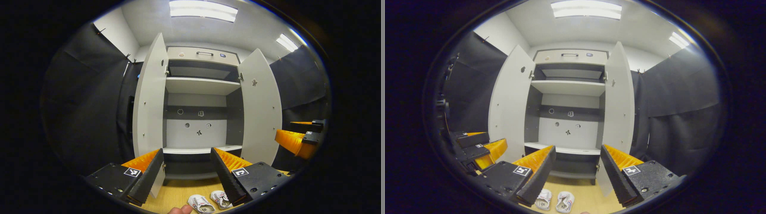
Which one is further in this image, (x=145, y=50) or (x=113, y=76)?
(x=145, y=50)

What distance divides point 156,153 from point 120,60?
1.238 metres

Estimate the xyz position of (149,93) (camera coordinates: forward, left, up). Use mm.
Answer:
(268, 124, 49)

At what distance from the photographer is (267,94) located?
299 millimetres

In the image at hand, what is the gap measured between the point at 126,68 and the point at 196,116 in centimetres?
109.6

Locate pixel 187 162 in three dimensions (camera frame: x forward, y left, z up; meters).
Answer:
(0.605, 0.023, -0.466)

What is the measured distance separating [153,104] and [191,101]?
1.384 feet

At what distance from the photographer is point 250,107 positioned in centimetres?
42.4

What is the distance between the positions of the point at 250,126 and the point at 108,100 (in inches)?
44.49

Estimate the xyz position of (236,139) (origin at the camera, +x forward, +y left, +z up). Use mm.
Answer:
(525, -297, -233)

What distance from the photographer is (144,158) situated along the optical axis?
106 mm

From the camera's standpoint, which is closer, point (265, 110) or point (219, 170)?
point (219, 170)

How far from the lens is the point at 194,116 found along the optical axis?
690mm

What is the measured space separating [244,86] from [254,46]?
2831mm

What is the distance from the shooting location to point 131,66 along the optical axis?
949 mm

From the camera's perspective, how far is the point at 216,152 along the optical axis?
0.426ft

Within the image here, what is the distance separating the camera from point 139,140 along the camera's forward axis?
0.190m

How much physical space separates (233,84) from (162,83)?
40.4cm

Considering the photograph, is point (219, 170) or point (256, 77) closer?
point (219, 170)

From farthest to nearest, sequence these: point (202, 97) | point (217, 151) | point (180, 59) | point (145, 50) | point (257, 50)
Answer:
point (145, 50) > point (202, 97) > point (180, 59) > point (257, 50) > point (217, 151)

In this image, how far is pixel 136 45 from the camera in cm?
161.2

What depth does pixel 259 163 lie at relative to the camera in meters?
0.066

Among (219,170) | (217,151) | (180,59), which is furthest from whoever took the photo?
(180,59)
